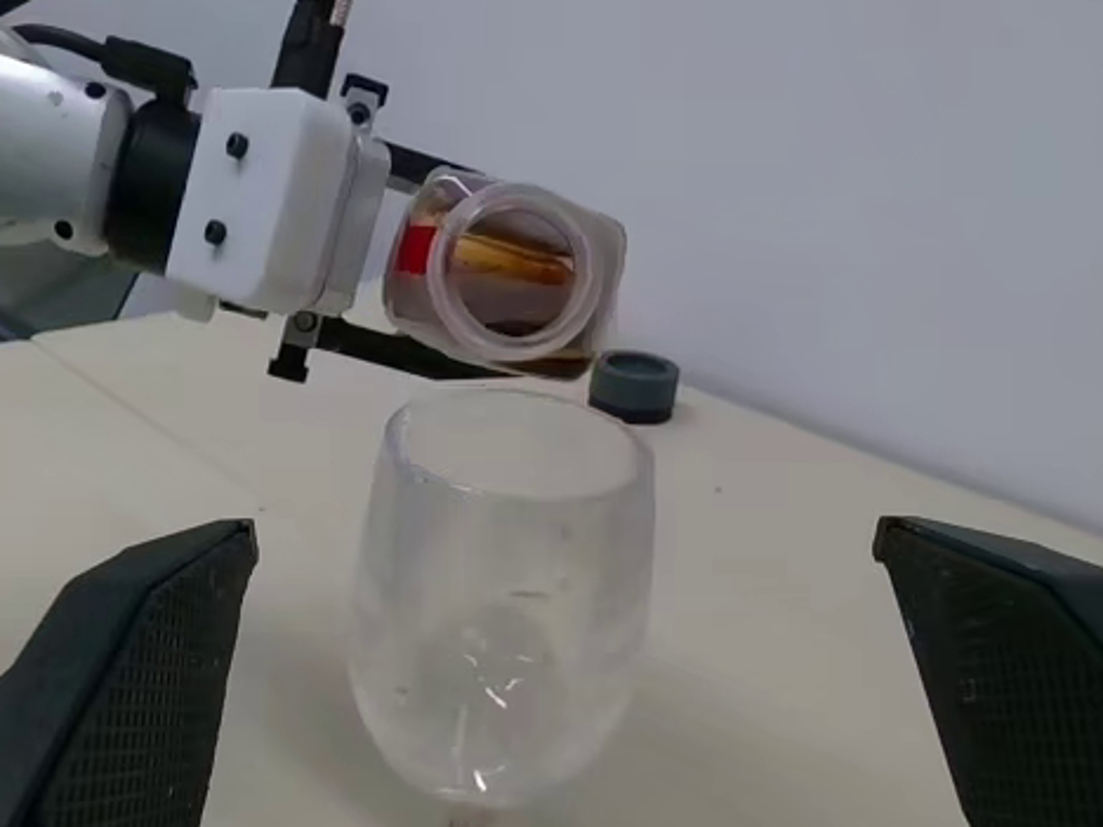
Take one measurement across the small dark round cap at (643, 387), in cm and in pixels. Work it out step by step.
Physical size ≈ 6.1 cm
Endpoints: (590, 387), (677, 387)
Size in the image = 677 − 590 = 87 px
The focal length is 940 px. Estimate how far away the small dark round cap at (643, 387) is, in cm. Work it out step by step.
Distance from the camera = focal length × physical size / size in the image = 940 × 6.1 / 87 = 65.9 cm
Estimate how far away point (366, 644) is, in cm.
20.6
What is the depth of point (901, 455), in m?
0.639
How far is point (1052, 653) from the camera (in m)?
0.074
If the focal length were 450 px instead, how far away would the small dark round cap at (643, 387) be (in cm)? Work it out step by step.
Distance from the camera = focal length × physical size / size in the image = 450 × 6.1 / 87 = 31.6 cm
